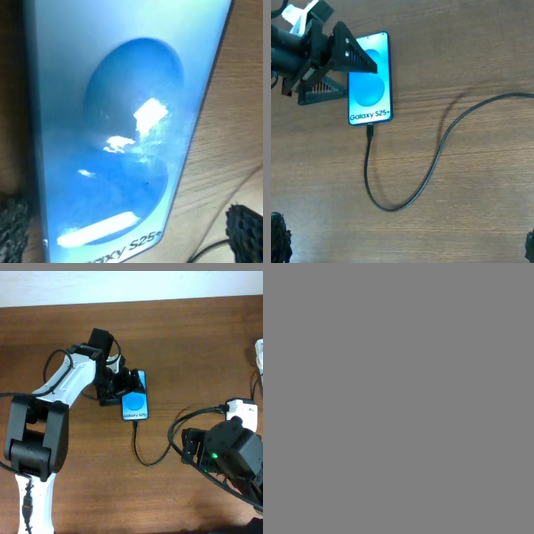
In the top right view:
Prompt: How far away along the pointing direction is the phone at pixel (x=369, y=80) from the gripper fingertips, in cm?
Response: Around 35.0 centimetres forward.

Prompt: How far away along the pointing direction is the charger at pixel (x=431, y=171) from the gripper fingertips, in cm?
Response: Around 24.4 centimetres forward.

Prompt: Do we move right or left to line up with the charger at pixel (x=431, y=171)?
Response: I'd say right.

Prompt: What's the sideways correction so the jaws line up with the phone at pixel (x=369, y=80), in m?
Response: That's 0.070 metres left.

